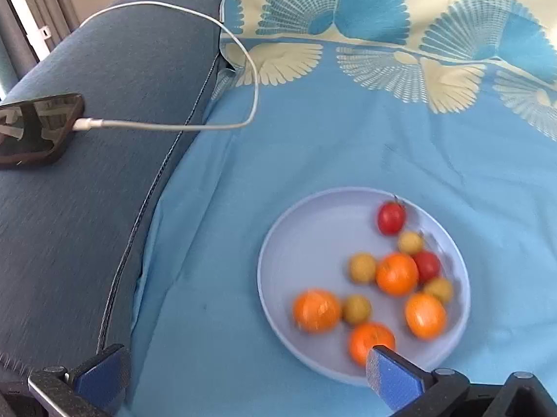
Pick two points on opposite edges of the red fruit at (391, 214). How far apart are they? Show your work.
Physical size ≈ 3.3 cm
Edges: (391, 201), (391, 235)
Apparent size = 235 − 201 = 34 px
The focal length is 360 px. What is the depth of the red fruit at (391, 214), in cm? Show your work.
Distance = focal length × physical size ÷ apparent size = 360 × 3.3 ÷ 34 = 34.9 cm
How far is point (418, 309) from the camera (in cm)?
28.0
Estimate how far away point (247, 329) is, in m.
0.312
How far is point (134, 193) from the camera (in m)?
0.331
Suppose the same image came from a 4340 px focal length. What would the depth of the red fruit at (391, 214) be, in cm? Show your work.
Distance = focal length × physical size ÷ apparent size = 4340 × 3.3 ÷ 34 = 421.2 cm
